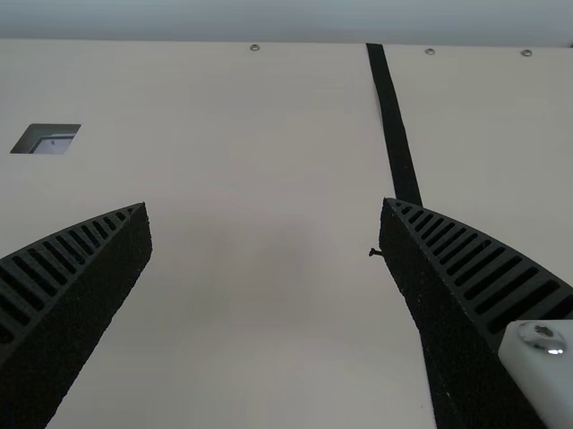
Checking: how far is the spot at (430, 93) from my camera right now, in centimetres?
44.8 centimetres
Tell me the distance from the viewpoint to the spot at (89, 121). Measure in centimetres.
42.2 centimetres
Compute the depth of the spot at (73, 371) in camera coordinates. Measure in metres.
0.079 metres
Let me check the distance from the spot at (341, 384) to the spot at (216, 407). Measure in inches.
3.5 inches
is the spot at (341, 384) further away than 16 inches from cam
no
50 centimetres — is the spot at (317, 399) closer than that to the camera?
yes
